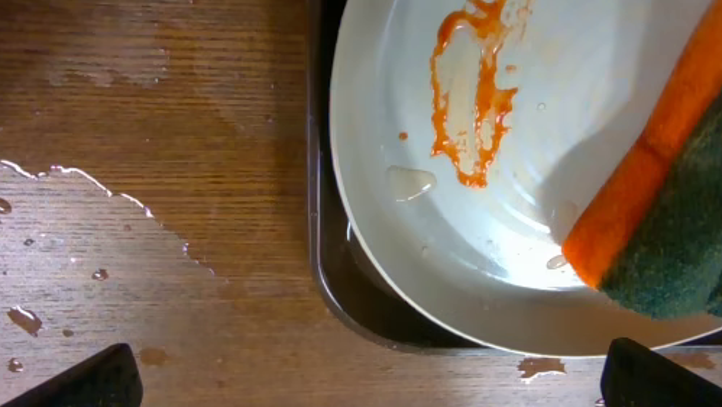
> How long would a straight line from the spot at pixel (233, 380) to the spot at pixel (703, 255) be? Use inches.
7.2 inches
> From the camera, how far is the spot at pixel (703, 255)? Use inches.
5.2 inches
> Which object, the spot at pixel (233, 380) or the spot at pixel (530, 346), has more distance to the camera?
the spot at pixel (233, 380)
> For my depth test, please say which of the spot at pixel (219, 290) and the spot at pixel (718, 306) is the farther object.
the spot at pixel (219, 290)
> In this image, which is closer: the spot at pixel (96, 151) or the spot at pixel (505, 406)?
the spot at pixel (96, 151)
